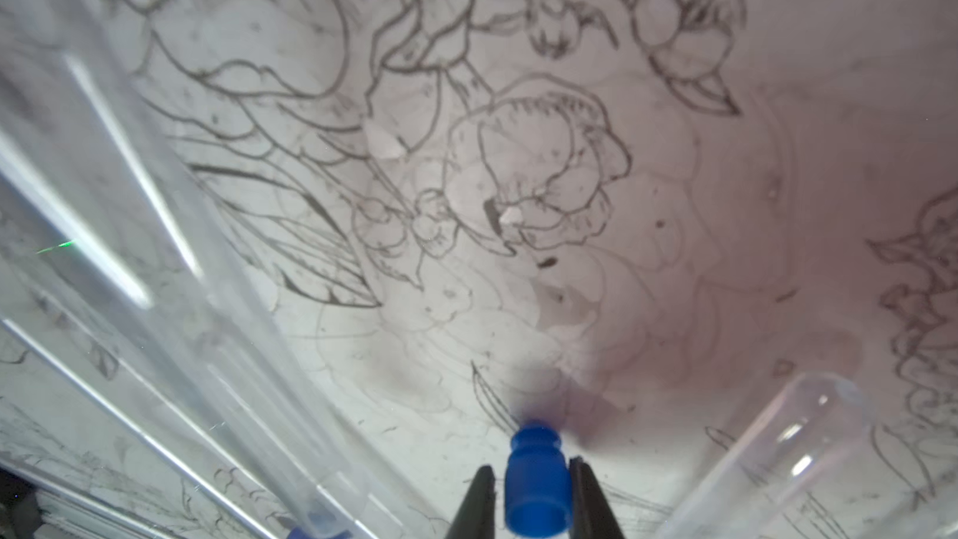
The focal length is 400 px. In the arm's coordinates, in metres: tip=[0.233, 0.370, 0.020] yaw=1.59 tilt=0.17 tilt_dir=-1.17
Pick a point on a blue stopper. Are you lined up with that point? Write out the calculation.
Blue stopper: pixel (539, 487)
Where the gripper would land: (534, 489)
Offset right in the picture ≈ 0.002 m
Offset up in the picture ≈ 0.008 m
Picture right, in the arm's axes = (cos(yaw), sin(yaw)) = (cos(1.59), sin(1.59)) = (-0.019, 1.000)
Picture up, in the arm's axes = (-sin(yaw), cos(yaw)) = (-1.000, -0.019)
Move = offset right * picture right + offset up * picture up = 0.002 * (-0.019, 1.000) + 0.008 * (-1.000, -0.019) = (-0.008, 0.002) m
Target = tip + move = (0.233, 0.370) + (-0.008, 0.002) = (0.225, 0.372) m
Length of the move = sqrt((-0.008)^2 + 0.002^2) = 0.008 m
Lined up (within 0.02 m)? 0.008 < 0.02, so yes
